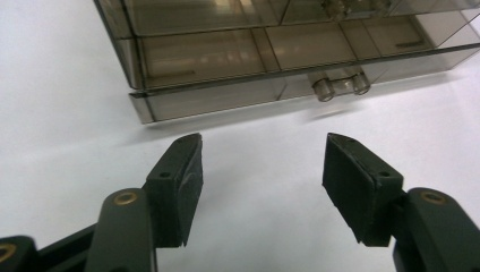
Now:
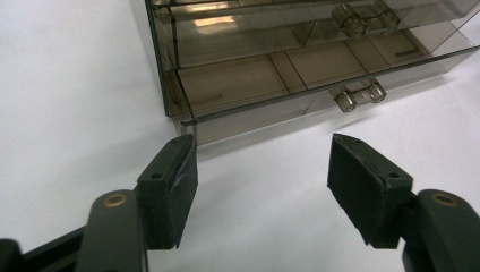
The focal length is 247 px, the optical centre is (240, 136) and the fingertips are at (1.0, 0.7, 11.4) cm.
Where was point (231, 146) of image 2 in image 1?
[194, 126]
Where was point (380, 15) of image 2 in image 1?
out of view
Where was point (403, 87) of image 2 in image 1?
[397, 82]
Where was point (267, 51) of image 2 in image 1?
[240, 26]
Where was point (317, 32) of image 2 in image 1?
[295, 8]
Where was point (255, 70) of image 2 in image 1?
[227, 46]
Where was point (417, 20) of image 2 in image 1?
[428, 6]
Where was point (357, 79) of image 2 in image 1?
[338, 66]
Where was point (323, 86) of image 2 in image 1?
[298, 70]
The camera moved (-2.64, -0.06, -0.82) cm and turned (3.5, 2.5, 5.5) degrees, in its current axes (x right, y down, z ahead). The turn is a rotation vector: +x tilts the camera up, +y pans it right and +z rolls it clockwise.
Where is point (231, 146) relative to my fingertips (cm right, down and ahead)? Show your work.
Match in image 1: (194, 126)
Lens distortion: small
Corrected for the turn = (194, 126) rotated by (-3.5, -2.5, -5.5) degrees = (183, 146)
Parallax in x = 183 - 231 = -48 px
Pixels from centre = 183 - 240 = -57 px
Depth = (focal length × move right - pixels from centre × move ahead) / parallax = (247 × (-2.64) - (-57) × (-0.82)) / (-48) = (-652.08 - 46.74) / (-48) = -698.82 / (-48) = 14.6 cm
Right of the camera = (x - centre x) × depth / focal length = (231 - 240) × 14.6 / 247 = -0.5 cm
Down from the camera = (y - centre y) × depth / focal length = (146 - 136) × 14.6 / 247 = 0.6 cm
Offset = (right, down, depth) - fingertips = (-0.5, 0.6, 14.6) - (1.0, 0.7, 11.4) = (-1.5, -0.1, 3.2) cm
If I closed now, would that point be between the fingertips? no
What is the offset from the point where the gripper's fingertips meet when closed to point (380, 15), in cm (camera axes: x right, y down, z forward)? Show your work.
Match in image 1: out of view, so can't triangulate
Estimated depth ≈ 13.8 cm
Right of the camera ≈ 8.0 cm
Down from the camera ≈ -6.8 cm
Offset = (right, down, depth) - fingertips = (8.0, -6.8, 13.8) - (1.0, 0.7, 11.4) = (7.0, -7.5, 2.4) cm
If I closed now, would that point be between the fingertips? no
